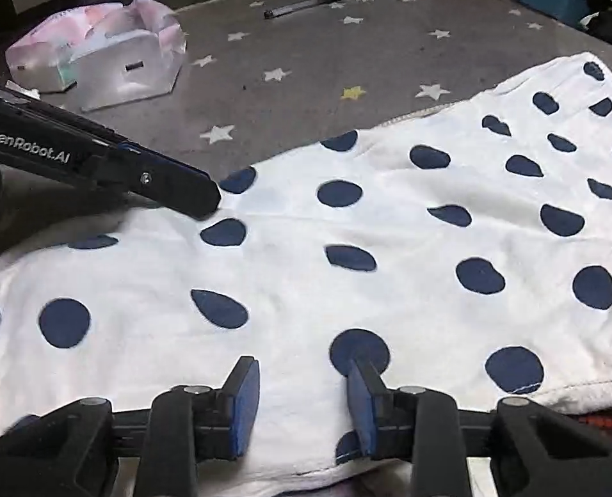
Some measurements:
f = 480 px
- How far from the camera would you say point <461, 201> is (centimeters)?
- roughly 23.7 cm
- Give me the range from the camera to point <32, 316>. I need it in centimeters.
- roughly 16.6 cm
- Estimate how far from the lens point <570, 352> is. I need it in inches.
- roughly 6.3 in
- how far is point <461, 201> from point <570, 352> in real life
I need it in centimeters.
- roughly 10.2 cm
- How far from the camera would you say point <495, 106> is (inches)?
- roughly 11.6 in
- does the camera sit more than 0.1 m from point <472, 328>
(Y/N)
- Y
